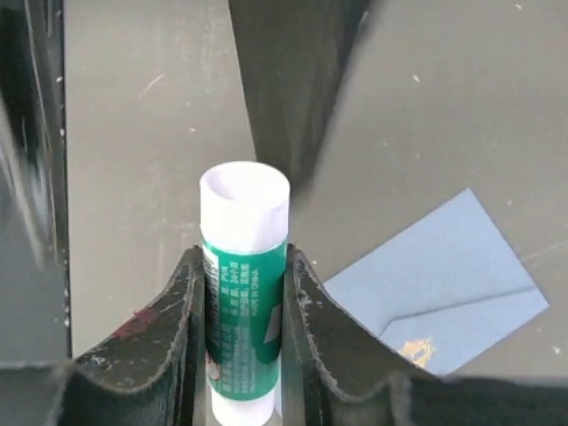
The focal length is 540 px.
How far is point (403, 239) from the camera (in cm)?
41.8
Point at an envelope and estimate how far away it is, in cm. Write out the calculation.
Pixel: (445, 290)
Opposite edges: (396, 235), (476, 355)
Apparent size = √((476 − 396)² + (355 − 235)²) = 144 px
Real size ≈ 11.0 cm
Distance from the camera = focal length × real size / apparent size = 540 × 11.0 / 144 = 41.2 cm
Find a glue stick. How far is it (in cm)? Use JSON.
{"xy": [245, 194], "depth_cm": 11.2}
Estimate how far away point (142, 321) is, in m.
0.093
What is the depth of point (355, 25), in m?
0.103
